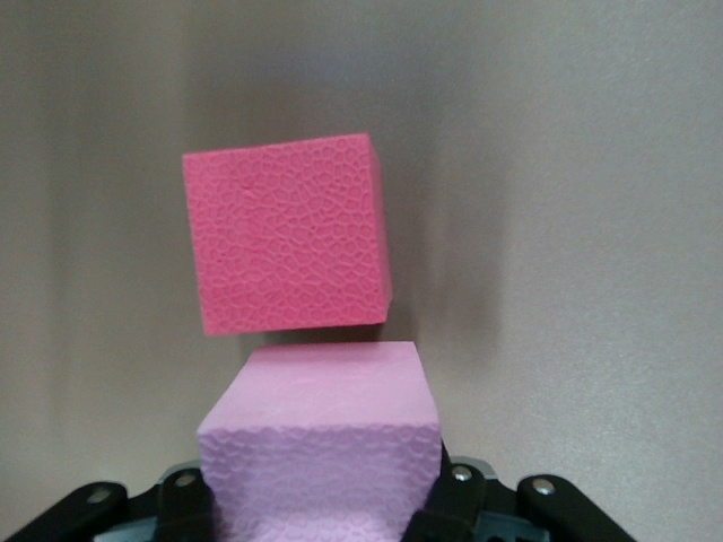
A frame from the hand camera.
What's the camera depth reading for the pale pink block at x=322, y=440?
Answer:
109 millimetres.
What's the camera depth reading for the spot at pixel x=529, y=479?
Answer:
110 millimetres.
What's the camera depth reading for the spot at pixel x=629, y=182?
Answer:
171 millimetres.
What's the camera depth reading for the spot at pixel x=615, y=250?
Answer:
174 millimetres.
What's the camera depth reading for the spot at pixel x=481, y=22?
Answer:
182 millimetres.
